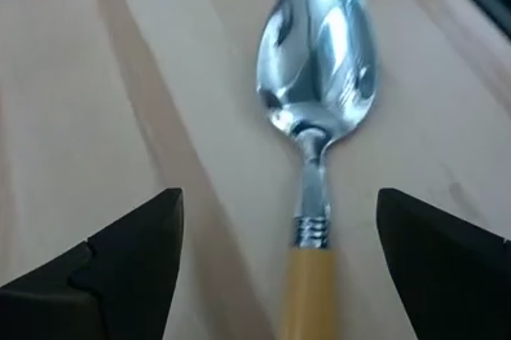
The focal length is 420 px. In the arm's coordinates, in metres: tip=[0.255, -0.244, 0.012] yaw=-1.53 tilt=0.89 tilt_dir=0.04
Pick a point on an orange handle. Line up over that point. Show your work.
Orange handle: at (309, 310)
Going straight down, the gripper lands at: (276, 227)
Gap right in the image ~ 0.007 m
Gap up in the image ~ -0.023 m
Image right, in the arm's axes = (cos(yaw), sin(yaw)) = (cos(-1.53), sin(-1.53)) = (0.041, -0.999)
Image up, in the arm's axes = (-sin(yaw), cos(yaw)) = (0.999, 0.041)
Move = gap right * image right + gap up * image up = 0.007 * (0.041, -0.999) + (-0.023) * (0.999, 0.041) = (-0.023, -0.008) m
Goal = tip + move = (0.255, -0.244) + (-0.023, -0.008) = (0.232, -0.252) m
Length of the move = sqrt((-0.023)**2 + (-0.008)**2) = 0.024 m
Lined up before the move (within 0.02 m)? 0.024 >= 0.02, so no
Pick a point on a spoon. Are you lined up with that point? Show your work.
Spoon: at (322, 67)
Going straight down, the gripper lands at: (276, 227)
Gap right in the image ~ 0.014 m
Gap up in the image ~ 0.042 m
Image right, in the arm's axes = (cos(yaw), sin(yaw)) = (cos(-1.53), sin(-1.53)) = (0.041, -0.999)
Image up, in the arm's axes = (-sin(yaw), cos(yaw)) = (0.999, 0.041)
Move = gap right * image right + gap up * image up = 0.014 * (0.041, -0.999) + 0.042 * (0.999, 0.041) = (0.043, -0.012) m
Goal = tip + move = (0.255, -0.244) + (0.043, -0.012) = (0.298, -0.256) m
Length of the move = sqrt(0.043**2 + (-0.012)**2) = 0.045 m
Lined up (within 0.02 m)? 0.045 >= 0.02, so no
